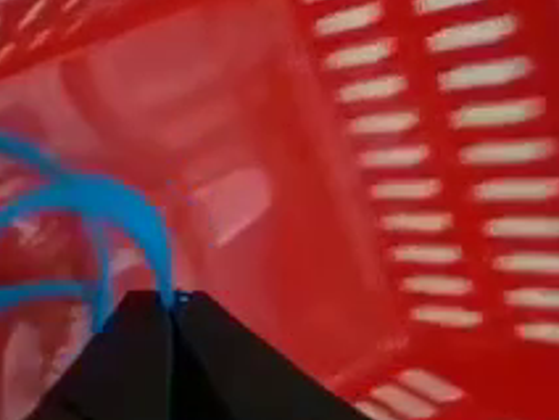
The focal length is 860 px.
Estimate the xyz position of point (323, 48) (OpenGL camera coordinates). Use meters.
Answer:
(0.008, 0.032, -0.175)

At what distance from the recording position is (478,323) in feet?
0.597

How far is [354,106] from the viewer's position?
17.7 cm

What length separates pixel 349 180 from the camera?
0.607ft

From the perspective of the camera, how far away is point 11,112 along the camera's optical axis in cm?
14.9

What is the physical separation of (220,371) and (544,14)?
0.286 ft

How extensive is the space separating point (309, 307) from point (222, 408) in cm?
11.0

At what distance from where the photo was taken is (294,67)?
17.7 cm

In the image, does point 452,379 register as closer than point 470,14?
No

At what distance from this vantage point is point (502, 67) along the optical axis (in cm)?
15.1

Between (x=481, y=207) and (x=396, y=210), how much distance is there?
0.065ft

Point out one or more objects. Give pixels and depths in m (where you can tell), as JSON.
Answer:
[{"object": "blue rubber band", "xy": [3, 270]}, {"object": "red basket", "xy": [396, 151], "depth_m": 0.176}]

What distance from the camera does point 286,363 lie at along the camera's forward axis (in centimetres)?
8.5

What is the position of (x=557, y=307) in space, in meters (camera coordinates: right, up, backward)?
(0.048, -0.017, -0.167)

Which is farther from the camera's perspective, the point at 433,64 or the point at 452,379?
the point at 452,379

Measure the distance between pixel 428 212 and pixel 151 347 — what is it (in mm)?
102

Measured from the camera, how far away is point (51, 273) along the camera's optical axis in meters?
0.156

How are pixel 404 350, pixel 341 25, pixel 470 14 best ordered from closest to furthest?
pixel 470 14, pixel 341 25, pixel 404 350
